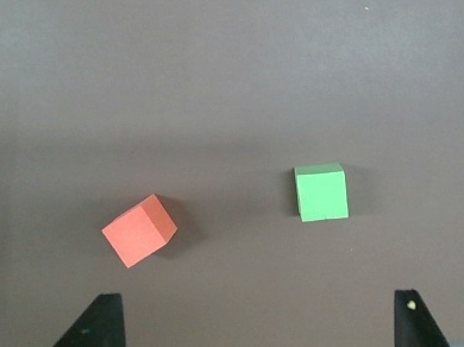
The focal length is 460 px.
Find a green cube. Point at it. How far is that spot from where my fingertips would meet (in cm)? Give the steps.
Where the fingertips would meet: pixel (260, 297), depth: about 16.4 cm
Green cube: pixel (320, 184), depth: about 56.4 cm
Ahead = object depth - fingertip depth = 56.4 - 16.4 = 40.0 cm
Right of the fingertips: about 4.7 cm
Down from the fingertips: about 0.7 cm
Straight-line distance = sqrt(ahead^2 + right^2 + down^2) = sqrt(40.0^2 + 4.7^2 + 0.7^2) = 40.3 cm
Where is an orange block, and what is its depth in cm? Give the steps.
Position in the image: (146, 228)
Edges: (115, 248), (167, 214)
Size in the image = sqrt((167 - 115)^2 + (248 - 214)^2) = 62 px
True size: about 7.7 cm
Distance = focal length * true size / size in the image = 460 * 7.7 / 62 = 57.1 cm
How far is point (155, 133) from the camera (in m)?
0.618
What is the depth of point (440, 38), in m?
0.602
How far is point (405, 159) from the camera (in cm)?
62.1
